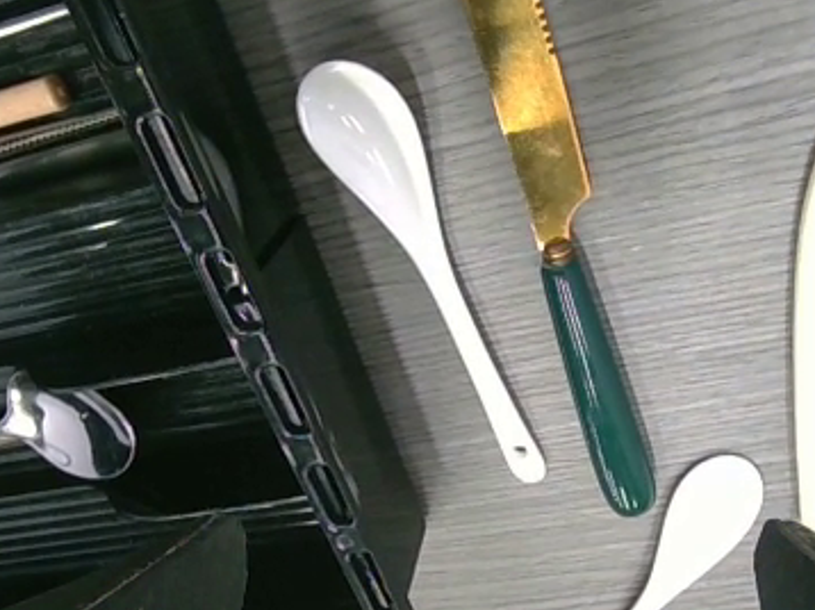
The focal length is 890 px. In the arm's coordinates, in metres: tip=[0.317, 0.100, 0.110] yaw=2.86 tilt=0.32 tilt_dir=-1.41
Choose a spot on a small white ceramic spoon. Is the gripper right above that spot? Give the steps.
Small white ceramic spoon: pixel (358, 124)
Spot straight below the gripper: (551, 303)
Offset right in the image ≈ -0.044 m
Offset up in the image ≈ 0.044 m
Image right, in the arm's axes = (cos(yaw), sin(yaw)) = (cos(2.86), sin(2.86)) = (-0.961, 0.278)
Image up, in the arm's axes = (-sin(yaw), cos(yaw)) = (-0.278, -0.961)
Move = offset right × image right + offset up × image up = -0.044 × (-0.961, 0.278) + 0.044 × (-0.278, -0.961) = (0.030, -0.055) m
Target = tip + move = (0.317, 0.100) + (0.030, -0.055) = (0.347, 0.045) m
Distance to move = √(0.030² + (-0.055)²) = 0.063 m
Lined up (within 0.02 m)? 0.063 ≥ 0.02, so no
